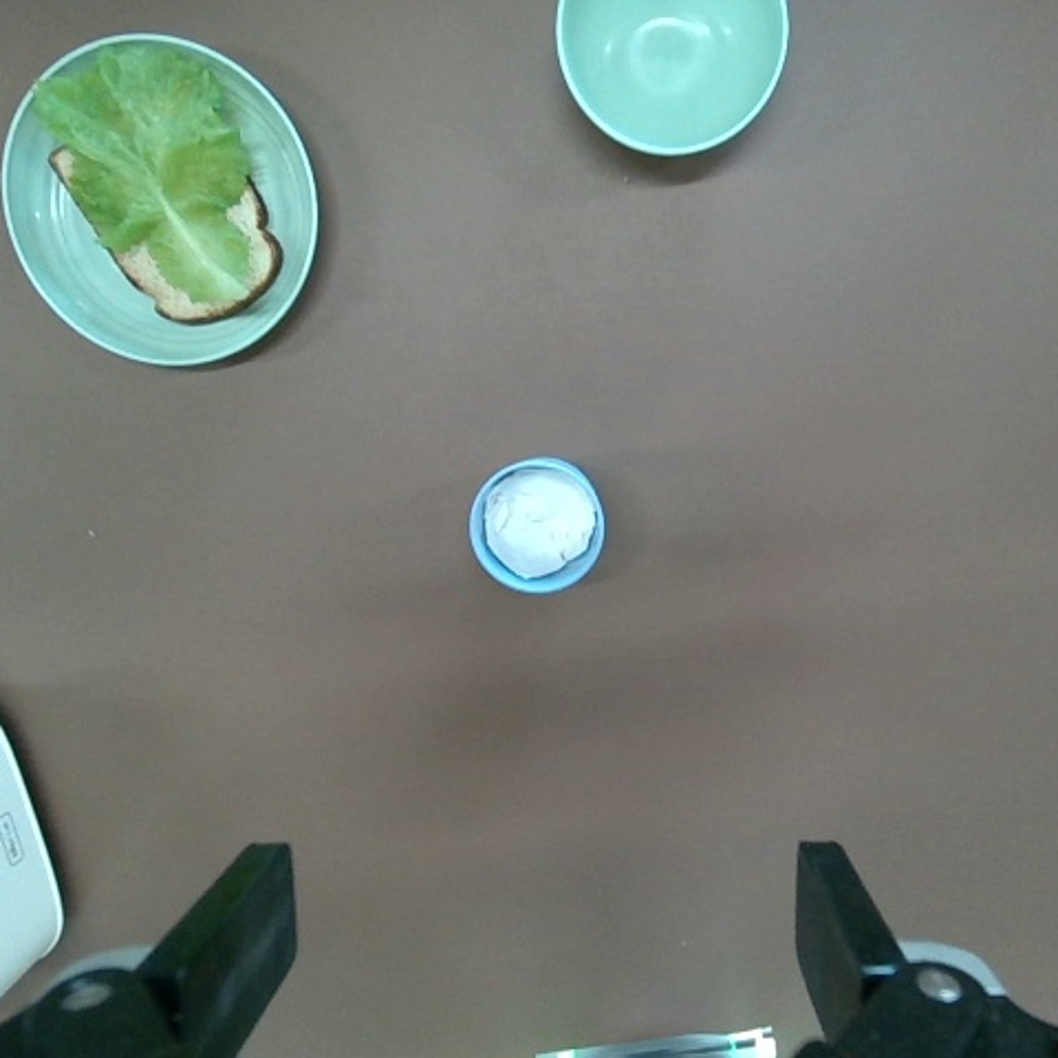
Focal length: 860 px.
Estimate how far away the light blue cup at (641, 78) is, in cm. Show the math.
True span: about 12.7 cm
Opposite edges: (565, 78), (779, 78)
Span in pixels = 779 - 565 = 214 px
Depth = focal length * true span / span in pixels = 860 * 12.7 / 214 = 51.0 cm
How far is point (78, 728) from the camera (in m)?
0.636
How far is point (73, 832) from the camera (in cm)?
65.3
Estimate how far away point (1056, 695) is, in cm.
62.8
